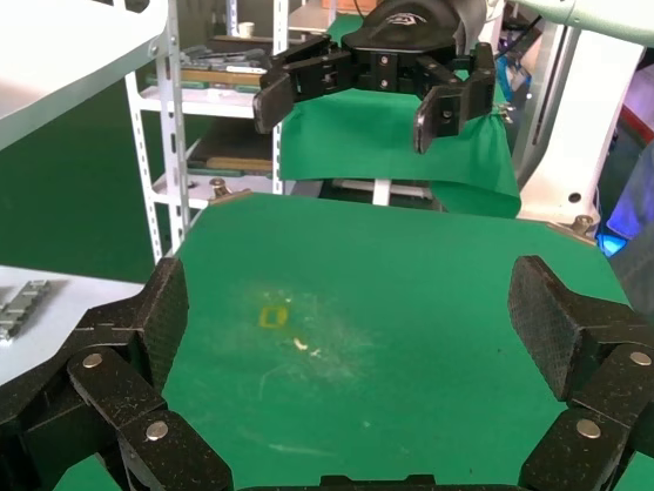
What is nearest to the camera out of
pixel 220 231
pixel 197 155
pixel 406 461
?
pixel 406 461

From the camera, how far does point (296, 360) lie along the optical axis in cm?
53.1

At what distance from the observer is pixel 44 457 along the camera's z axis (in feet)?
0.321

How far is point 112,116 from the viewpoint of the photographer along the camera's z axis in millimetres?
3203

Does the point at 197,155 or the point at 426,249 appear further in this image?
the point at 197,155

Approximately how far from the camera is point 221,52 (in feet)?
5.830

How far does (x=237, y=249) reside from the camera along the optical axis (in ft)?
2.250

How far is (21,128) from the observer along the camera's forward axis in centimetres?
35.2

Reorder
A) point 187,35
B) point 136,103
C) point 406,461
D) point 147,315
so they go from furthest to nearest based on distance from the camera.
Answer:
1. point 187,35
2. point 136,103
3. point 406,461
4. point 147,315

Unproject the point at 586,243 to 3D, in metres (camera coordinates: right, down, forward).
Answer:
(0.380, -0.003, 0.760)

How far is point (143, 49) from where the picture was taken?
524 millimetres

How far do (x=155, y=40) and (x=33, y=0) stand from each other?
0.466 ft

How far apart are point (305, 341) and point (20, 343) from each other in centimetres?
40.7

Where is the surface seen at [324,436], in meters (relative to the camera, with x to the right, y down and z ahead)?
(-0.003, 0.170, 0.457)

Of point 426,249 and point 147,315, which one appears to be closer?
point 147,315

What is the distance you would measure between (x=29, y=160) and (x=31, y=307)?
2302 millimetres

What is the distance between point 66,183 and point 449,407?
96.37 inches

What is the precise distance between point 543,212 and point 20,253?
205.5cm

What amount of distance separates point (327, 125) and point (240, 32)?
104.6 centimetres

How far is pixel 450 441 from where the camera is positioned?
1.525ft

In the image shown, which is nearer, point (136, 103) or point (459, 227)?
point (459, 227)

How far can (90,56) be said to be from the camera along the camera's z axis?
19.40 inches

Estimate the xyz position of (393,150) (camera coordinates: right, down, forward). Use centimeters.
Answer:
(18.2, -26.0, 140.5)
